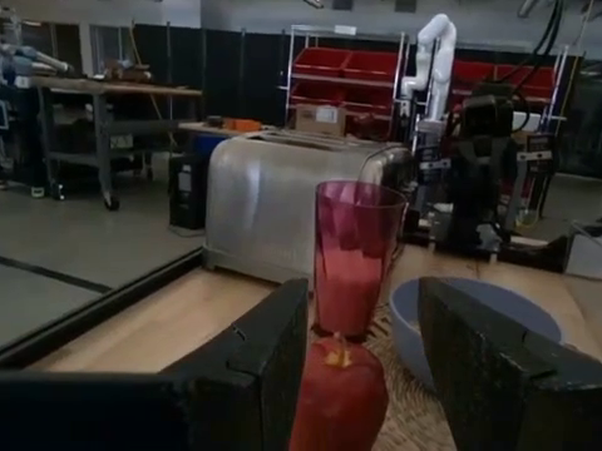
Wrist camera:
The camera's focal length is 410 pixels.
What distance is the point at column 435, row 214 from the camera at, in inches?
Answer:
29.4 in
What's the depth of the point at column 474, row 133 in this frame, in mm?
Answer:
560 mm
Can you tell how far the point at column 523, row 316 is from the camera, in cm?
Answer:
36.7 cm
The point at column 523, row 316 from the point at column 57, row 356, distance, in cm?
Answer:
43.3 cm
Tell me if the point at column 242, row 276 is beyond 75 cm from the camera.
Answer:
no
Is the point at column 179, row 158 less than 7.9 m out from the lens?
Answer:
yes
